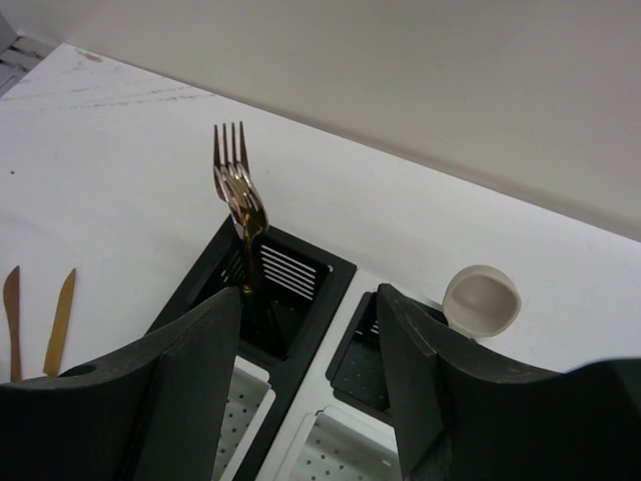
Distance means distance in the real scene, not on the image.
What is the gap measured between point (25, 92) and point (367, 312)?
54.2 centimetres

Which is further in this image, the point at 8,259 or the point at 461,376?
the point at 8,259

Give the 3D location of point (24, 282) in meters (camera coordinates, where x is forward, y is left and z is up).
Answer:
(0.401, 0.305, -0.040)

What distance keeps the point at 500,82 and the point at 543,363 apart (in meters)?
0.283

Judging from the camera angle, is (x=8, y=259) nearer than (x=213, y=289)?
No

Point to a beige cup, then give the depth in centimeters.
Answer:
(483, 298), 26.0 centimeters

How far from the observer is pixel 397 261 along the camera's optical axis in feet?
1.446

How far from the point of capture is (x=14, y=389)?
0.042 metres

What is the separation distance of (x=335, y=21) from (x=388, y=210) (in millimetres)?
209

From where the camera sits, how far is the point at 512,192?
0.500 m

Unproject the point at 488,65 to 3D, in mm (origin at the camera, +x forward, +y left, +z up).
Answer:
(371, -157, 168)

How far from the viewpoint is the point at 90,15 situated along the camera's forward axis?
0.499 m

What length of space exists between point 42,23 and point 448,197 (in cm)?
60.5

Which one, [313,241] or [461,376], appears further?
[313,241]

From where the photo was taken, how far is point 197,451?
97 millimetres

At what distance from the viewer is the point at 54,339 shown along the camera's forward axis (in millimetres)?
376

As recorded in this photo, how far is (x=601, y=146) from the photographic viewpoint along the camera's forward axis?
1.313ft

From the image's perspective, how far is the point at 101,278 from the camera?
1.339ft

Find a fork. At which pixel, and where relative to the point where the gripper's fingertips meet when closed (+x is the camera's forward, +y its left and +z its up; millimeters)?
(239, 196), offset (130, 53, 52)
